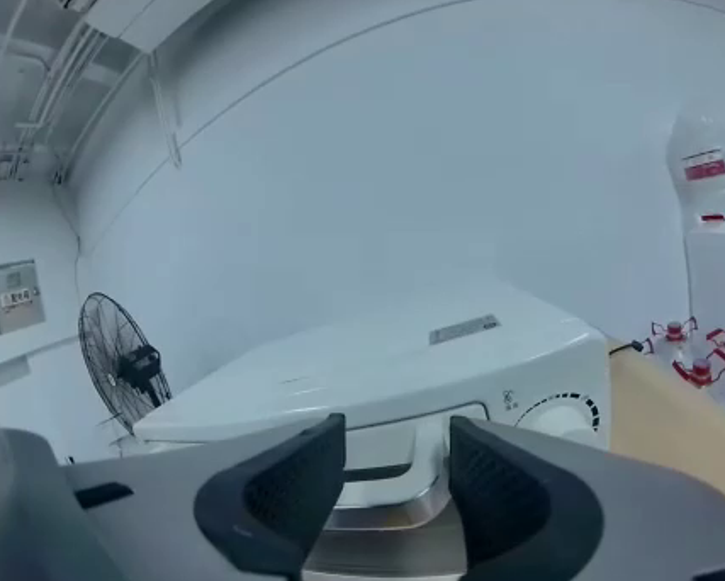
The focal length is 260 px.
Estimate depth: the point at (309, 225).
a. 2092mm b. 1067mm
-> b
Of the two, the point at (196, 236) and the point at (294, 262), which one is farther back?
a. the point at (196, 236) b. the point at (294, 262)
-> a
Depth reading at the point at (204, 194)?
a. 561mm b. 1230mm c. 831mm
-> b
So how far away from us is the point at (354, 233) in this picture?
a. 282mm b. 1016mm c. 536mm
-> b
Checking: how far is the point at (292, 141) from my camera right now?
a. 1783mm b. 1046mm c. 614mm
-> b
Depth to the point at (189, 146), please.
a. 657mm b. 1243mm c. 347mm
-> b
What's the length of the vector from the point at (354, 233) to the point at (196, 236)?
a. 918mm b. 1632mm
-> a
